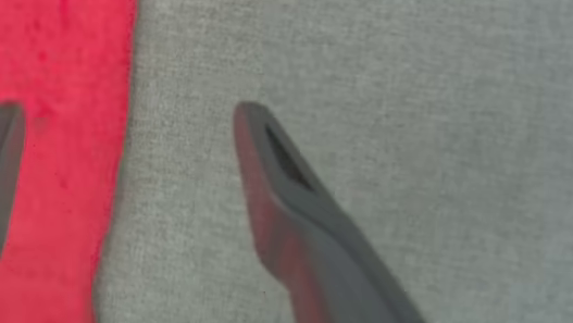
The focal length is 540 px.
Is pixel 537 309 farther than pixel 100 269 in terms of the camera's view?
Yes

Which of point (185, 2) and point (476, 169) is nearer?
point (185, 2)

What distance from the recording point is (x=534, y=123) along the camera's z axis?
20.1 centimetres

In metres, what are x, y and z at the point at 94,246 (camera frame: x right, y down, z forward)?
(-0.066, 0.031, 0.180)

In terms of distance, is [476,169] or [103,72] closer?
[103,72]

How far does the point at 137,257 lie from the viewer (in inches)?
7.23

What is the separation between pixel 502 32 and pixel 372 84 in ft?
0.148

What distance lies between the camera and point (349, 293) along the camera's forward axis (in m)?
0.076

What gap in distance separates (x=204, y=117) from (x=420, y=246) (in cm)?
8.3

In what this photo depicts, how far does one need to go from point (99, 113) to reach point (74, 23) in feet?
0.106

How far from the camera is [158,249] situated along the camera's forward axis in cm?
18.4

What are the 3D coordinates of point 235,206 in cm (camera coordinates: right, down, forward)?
(-1.7, 1.5, 18.6)

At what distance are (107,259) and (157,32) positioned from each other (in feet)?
0.266

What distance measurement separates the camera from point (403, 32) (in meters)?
0.187

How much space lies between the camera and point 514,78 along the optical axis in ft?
0.646

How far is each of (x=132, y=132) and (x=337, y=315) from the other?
120mm

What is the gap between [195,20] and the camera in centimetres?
17.3

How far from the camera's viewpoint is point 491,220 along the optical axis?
20.4 centimetres

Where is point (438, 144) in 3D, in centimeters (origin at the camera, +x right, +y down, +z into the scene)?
(4.8, -0.7, 19.5)

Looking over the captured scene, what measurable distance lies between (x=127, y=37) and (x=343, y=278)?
0.122 metres

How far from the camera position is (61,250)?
0.585ft
